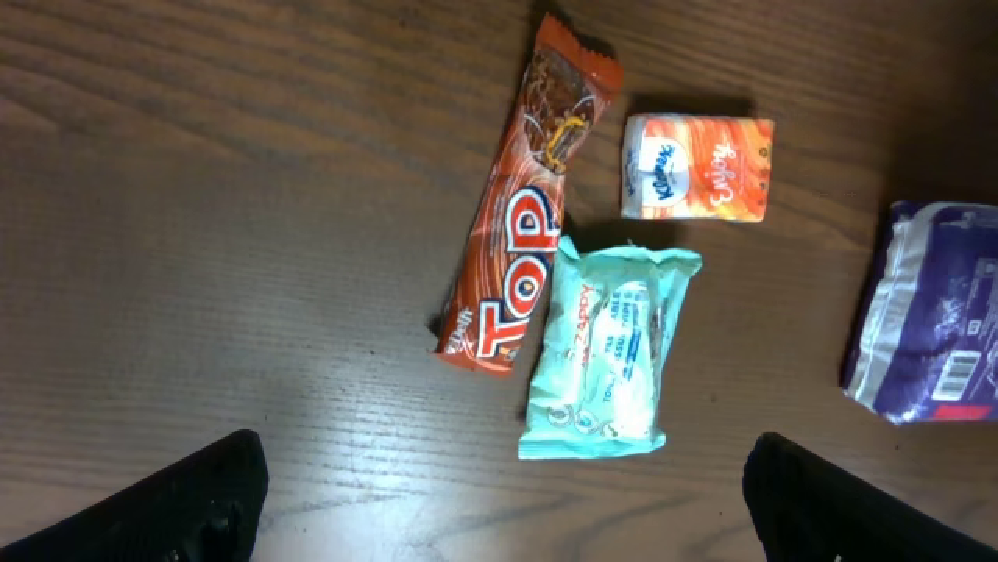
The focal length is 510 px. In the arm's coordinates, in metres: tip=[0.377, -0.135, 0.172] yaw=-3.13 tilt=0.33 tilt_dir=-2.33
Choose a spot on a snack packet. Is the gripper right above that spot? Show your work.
Snack packet: pixel (569, 86)
Where the gripper would land: (420, 271)
Error right in the image: about 0.068 m
Error up in the image: about 0.092 m
Image right, in the arm's axes = (cos(yaw), sin(yaw)) = (cos(-3.13), sin(-3.13)) = (-1.000, -0.012)
Image up, in the arm's axes = (-sin(yaw), cos(yaw)) = (0.012, -1.000)
Move = error right * image right + error up * image up = 0.068 * (-1.000, -0.012) + 0.092 * (0.012, -1.000) = (-0.067, -0.093) m
Target = tip + move = (0.377, -0.135) + (-0.067, -0.093) = (0.310, -0.228) m
Distance to move = sqrt((-0.067)^2 + (-0.093)^2) = 0.115 m
Lined up (within 0.02 m)? 0.115 >= 0.02, so no
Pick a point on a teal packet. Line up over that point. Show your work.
Teal packet: pixel (618, 286)
Where the gripper would land: (420, 271)
Error right in the image: about 0.095 m
Error up in the image: about -0.003 m
Image right, in the arm's axes = (cos(yaw), sin(yaw)) = (cos(-3.13), sin(-3.13)) = (-1.000, -0.012)
Image up, in the arm's axes = (-sin(yaw), cos(yaw)) = (0.012, -1.000)
Move = error right * image right + error up * image up = 0.095 * (-1.000, -0.012) + (-0.003) * (0.012, -1.000) = (-0.095, 0.002) m
Target = tip + move = (0.377, -0.135) + (-0.095, 0.002) = (0.282, -0.133) m
Distance to move = sqrt((-0.095)^2 + 0.002^2) = 0.095 m
Lined up before moving (within 0.02 m)? 0.095 >= 0.02, so no
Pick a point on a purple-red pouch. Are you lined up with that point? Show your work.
Purple-red pouch: pixel (920, 377)
Where the gripper would land: (420, 271)
Error right in the image: about 0.279 m
Error up in the image: about -0.059 m
Image right, in the arm's axes = (cos(yaw), sin(yaw)) = (cos(-3.13), sin(-3.13)) = (-1.000, -0.012)
Image up, in the arm's axes = (-sin(yaw), cos(yaw)) = (0.012, -1.000)
Move = error right * image right + error up * image up = 0.279 * (-1.000, -0.012) + (-0.059) * (0.012, -1.000) = (-0.280, 0.056) m
Target = tip + move = (0.377, -0.135) + (-0.280, 0.056) = (0.097, -0.079) m
Distance to move = sqrt((-0.280)^2 + 0.056^2) = 0.286 m
Lined up (within 0.02 m)? 0.286 >= 0.02, so no
